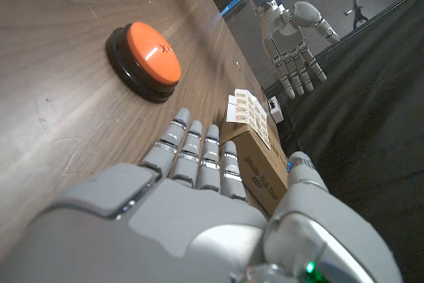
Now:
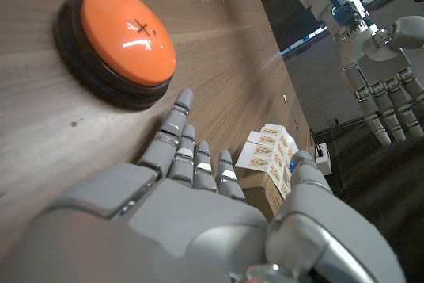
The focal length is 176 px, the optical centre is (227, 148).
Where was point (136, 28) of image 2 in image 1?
[161, 49]
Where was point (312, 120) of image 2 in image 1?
[261, 76]
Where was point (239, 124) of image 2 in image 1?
[215, 96]
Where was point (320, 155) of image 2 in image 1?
[273, 107]
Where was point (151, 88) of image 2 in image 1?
[171, 86]
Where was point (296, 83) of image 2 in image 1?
[240, 44]
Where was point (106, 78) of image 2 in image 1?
[151, 86]
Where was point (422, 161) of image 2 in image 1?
[339, 93]
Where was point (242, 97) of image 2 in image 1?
[211, 73]
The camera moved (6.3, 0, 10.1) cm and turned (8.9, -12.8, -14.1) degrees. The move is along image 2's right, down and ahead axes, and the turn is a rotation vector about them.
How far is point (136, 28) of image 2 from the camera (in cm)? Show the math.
Same point in image 1: (161, 49)
Lens distortion: small, but non-square pixels can throw off triangulation
Estimated depth ≈ 13.0 cm
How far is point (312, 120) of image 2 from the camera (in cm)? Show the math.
Same point in image 1: (261, 76)
Lens distortion: small, but non-square pixels can throw off triangulation
Estimated depth ≈ 183.7 cm
